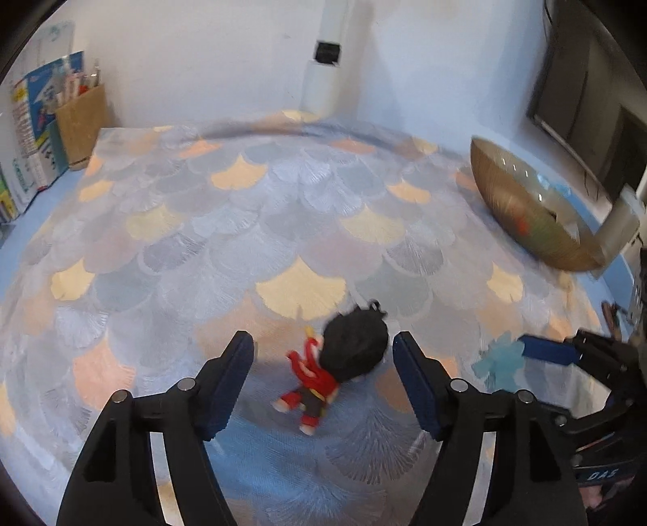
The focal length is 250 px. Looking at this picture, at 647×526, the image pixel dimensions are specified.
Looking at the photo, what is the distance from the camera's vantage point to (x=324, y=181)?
8.81 inches

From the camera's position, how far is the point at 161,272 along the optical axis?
144 millimetres

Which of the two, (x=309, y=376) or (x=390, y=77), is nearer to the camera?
(x=309, y=376)

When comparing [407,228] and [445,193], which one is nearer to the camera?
[407,228]

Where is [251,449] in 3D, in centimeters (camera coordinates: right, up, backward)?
(-3.2, -8.4, -9.1)

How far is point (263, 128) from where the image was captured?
256 mm

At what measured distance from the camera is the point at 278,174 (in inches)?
8.71

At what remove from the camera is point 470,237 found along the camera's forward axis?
8.88 inches

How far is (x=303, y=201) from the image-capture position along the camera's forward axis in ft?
0.690

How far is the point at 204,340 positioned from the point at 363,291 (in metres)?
0.103

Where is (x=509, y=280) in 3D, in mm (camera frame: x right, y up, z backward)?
(187, -10, -195)

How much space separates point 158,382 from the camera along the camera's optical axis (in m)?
0.101

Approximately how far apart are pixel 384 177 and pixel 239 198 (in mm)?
159

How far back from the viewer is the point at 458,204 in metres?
0.265

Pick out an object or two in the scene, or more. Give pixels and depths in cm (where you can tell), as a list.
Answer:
- dark monitor (586, 101)
- small figurine (332, 364): 10.4 cm
- bowl (530, 211): 17.3 cm

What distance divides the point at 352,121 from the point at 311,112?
0.053 m

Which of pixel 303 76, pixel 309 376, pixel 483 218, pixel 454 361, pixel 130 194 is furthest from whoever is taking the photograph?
pixel 303 76

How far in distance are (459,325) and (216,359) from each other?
0.155 meters
